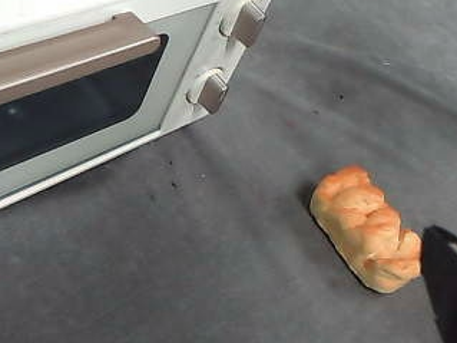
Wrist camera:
breadth of the bread	5.8 centimeters
depth of the bread	51.4 centimeters
